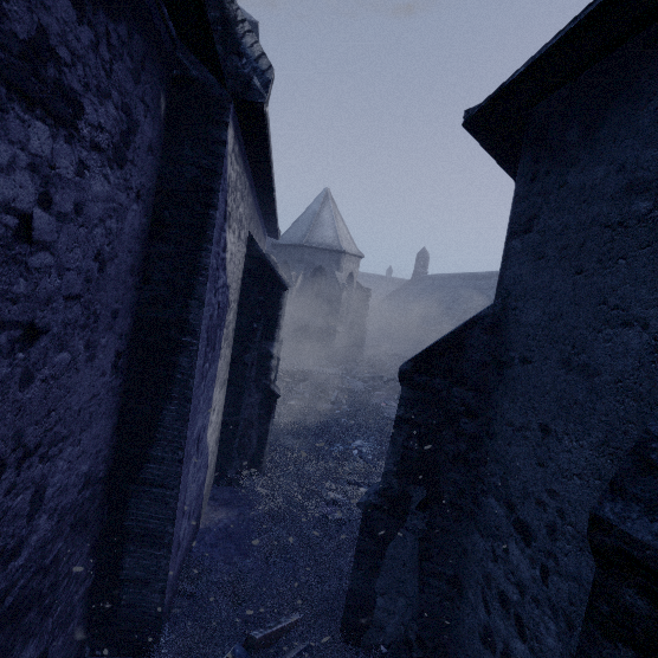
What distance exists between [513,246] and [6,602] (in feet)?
18.0

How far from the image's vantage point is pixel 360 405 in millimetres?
16018

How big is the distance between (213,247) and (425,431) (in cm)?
339

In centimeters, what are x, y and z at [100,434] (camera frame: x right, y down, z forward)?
(-233, 107, 393)

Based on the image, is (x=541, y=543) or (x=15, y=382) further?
(x=541, y=543)

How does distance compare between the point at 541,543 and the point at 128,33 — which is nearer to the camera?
the point at 128,33

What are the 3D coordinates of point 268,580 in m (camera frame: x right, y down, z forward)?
(-1.01, 4.15, 6.45)

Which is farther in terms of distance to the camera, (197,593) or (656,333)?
(197,593)

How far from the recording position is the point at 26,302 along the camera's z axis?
7.51ft

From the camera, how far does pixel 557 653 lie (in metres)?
3.11

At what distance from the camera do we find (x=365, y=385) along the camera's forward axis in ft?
68.6

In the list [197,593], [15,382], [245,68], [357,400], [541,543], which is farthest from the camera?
[357,400]

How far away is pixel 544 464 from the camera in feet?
11.4

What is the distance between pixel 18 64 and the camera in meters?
1.90

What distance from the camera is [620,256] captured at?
2.94 m

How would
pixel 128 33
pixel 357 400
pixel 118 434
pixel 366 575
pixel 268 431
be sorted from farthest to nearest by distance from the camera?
pixel 357 400
pixel 268 431
pixel 366 575
pixel 118 434
pixel 128 33

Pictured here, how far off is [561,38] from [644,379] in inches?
108

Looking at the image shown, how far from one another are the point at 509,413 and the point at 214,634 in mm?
4700

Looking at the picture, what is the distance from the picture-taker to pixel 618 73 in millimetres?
3160

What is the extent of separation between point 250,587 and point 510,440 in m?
4.39

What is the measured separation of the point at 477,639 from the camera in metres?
4.15

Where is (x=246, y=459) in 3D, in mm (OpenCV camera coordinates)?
(-1921, 3047, 9018)

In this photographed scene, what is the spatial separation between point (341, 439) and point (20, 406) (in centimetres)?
1048
